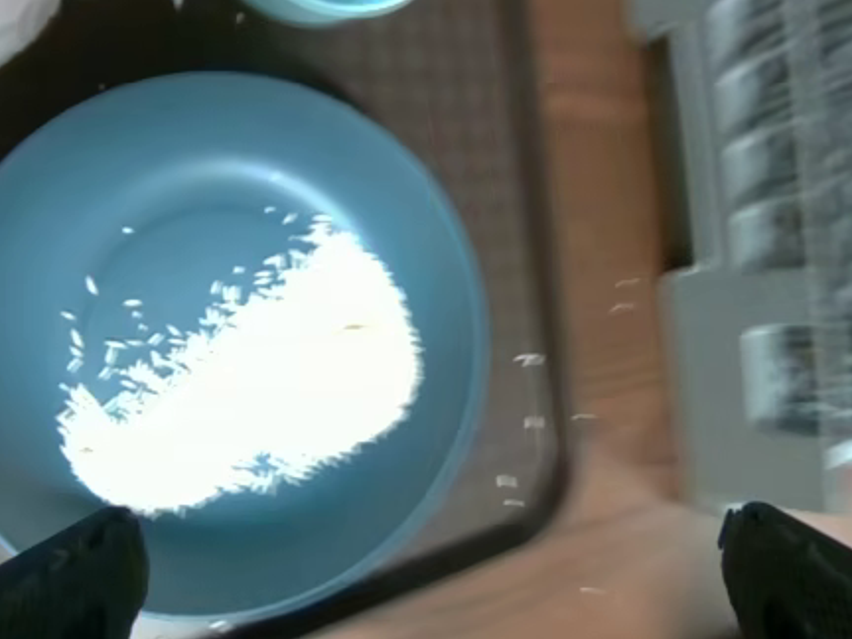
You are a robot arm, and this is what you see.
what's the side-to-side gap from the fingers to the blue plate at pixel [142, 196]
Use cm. 11.7 centimetres to the left or so.
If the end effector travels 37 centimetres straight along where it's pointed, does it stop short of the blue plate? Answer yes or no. No
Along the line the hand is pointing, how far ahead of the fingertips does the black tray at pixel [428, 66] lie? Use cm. Approx. 28.1 centimetres.
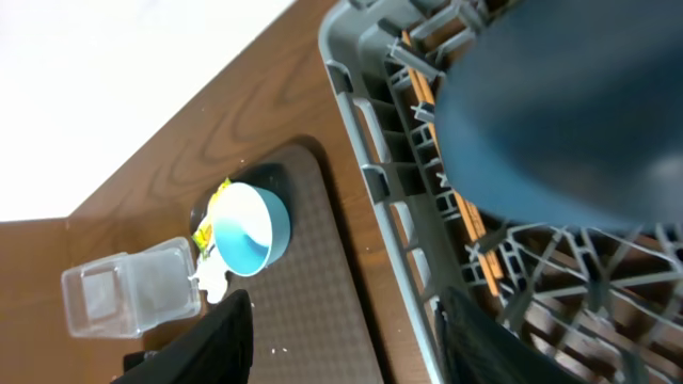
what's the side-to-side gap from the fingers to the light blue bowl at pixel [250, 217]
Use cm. 12.7 centimetres to the left or so.
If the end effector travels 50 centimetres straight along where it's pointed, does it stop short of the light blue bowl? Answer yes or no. No
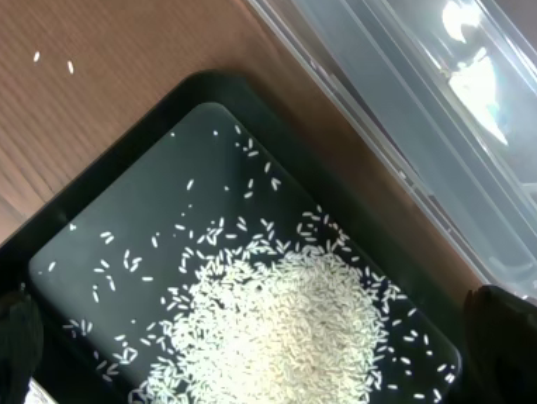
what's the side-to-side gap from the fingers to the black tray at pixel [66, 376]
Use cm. 10.6 centimetres to the left or so.
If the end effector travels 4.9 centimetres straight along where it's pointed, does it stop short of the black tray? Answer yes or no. Yes
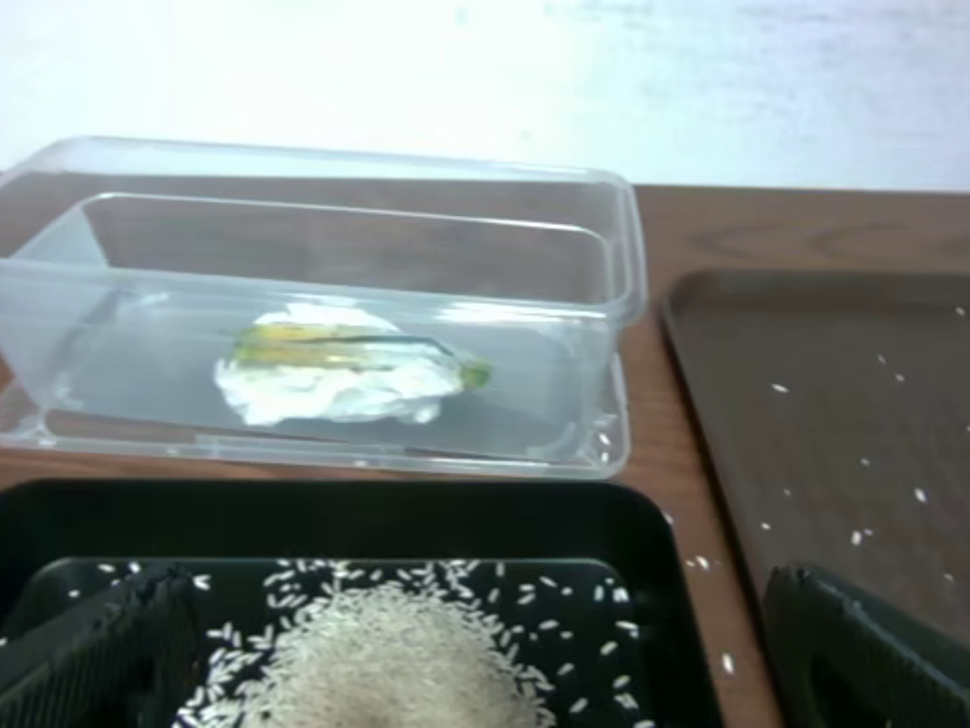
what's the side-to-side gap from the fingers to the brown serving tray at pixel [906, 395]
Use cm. 23.8 centimetres to the right or so.
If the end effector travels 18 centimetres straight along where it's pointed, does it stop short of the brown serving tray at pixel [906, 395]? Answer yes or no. Yes
